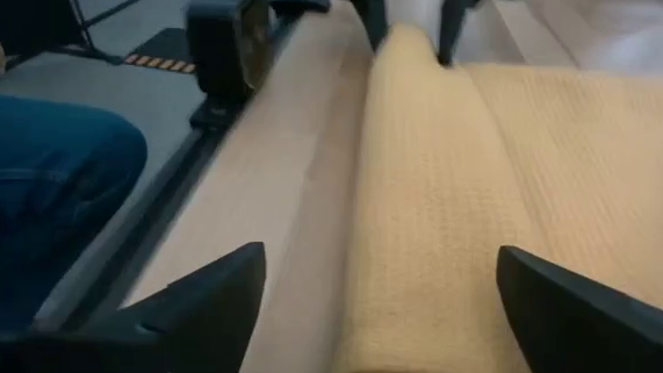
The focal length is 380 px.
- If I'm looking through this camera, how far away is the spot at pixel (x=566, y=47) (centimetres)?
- 32.0 cm.
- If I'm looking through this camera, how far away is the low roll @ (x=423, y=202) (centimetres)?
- 14.2 cm.
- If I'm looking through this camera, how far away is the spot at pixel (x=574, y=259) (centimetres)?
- 14.5 cm.
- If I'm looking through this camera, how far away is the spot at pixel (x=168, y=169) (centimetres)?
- 17.4 cm.
